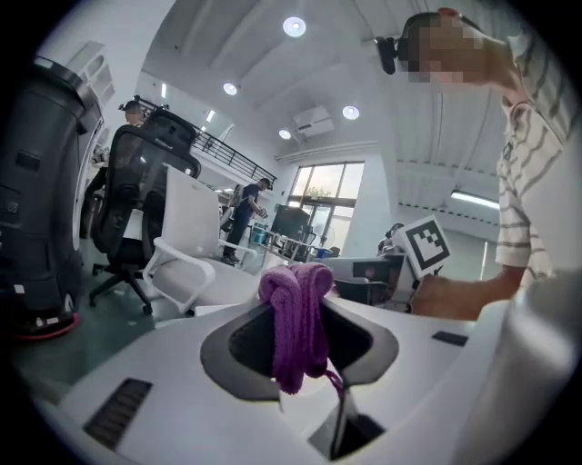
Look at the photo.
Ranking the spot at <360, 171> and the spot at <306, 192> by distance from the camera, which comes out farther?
The spot at <306, 192> is the more distant one.
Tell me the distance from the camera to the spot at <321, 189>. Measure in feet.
Close to 17.7 feet.
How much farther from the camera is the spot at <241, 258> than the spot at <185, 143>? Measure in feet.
Approximately 6.2 feet.
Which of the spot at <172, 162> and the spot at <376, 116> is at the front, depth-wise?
The spot at <172, 162> is closer.
